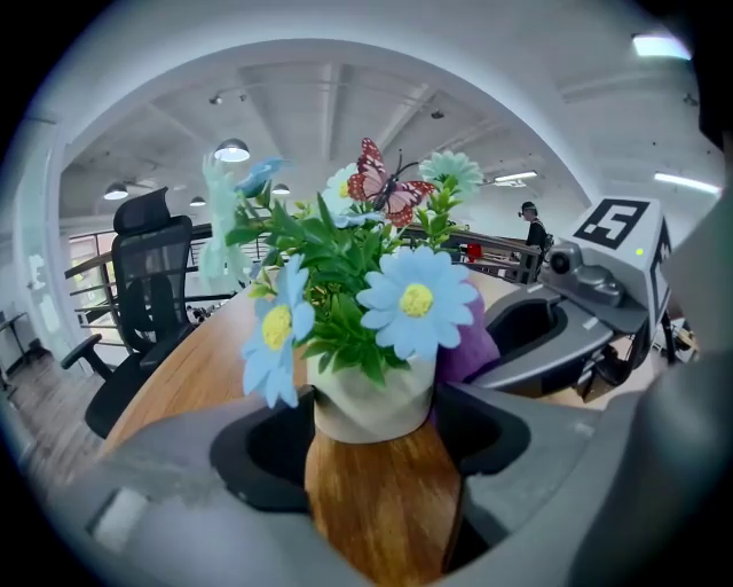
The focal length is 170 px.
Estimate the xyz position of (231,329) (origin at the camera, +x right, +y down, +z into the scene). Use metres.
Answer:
(-0.224, 0.053, 0.232)

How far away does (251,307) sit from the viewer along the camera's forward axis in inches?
12.32

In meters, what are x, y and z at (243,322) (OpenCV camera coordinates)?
(-0.219, 0.044, 0.256)

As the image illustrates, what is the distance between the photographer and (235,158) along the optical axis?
5.595 ft

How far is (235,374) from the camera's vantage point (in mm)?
154

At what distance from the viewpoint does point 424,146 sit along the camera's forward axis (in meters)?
3.503

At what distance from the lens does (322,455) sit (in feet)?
0.320

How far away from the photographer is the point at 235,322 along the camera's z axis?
25.3 cm

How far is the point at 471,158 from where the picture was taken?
3449 millimetres

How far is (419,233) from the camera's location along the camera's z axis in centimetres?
99.0
